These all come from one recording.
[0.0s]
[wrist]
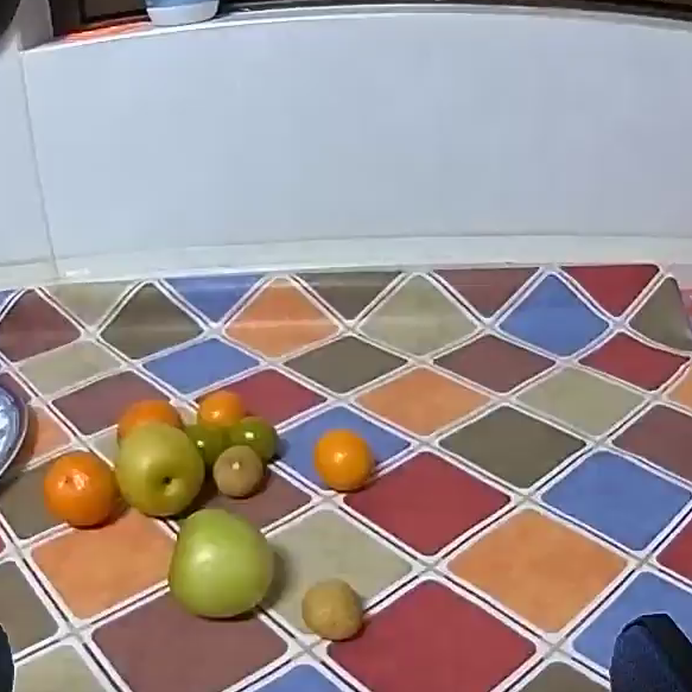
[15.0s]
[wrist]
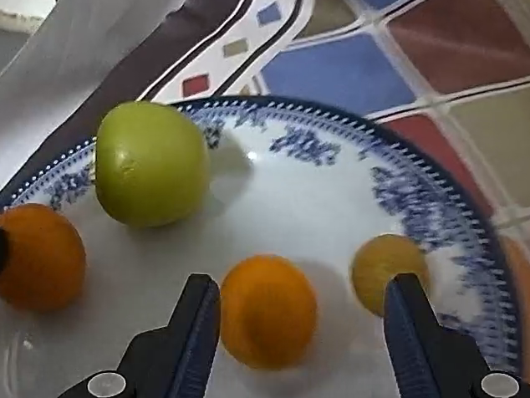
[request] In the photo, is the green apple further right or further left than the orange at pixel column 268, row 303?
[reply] left
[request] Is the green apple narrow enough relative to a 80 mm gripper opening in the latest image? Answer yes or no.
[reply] yes
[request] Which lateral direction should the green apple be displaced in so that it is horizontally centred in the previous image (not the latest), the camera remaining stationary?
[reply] right
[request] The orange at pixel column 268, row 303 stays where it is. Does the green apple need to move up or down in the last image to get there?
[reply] down
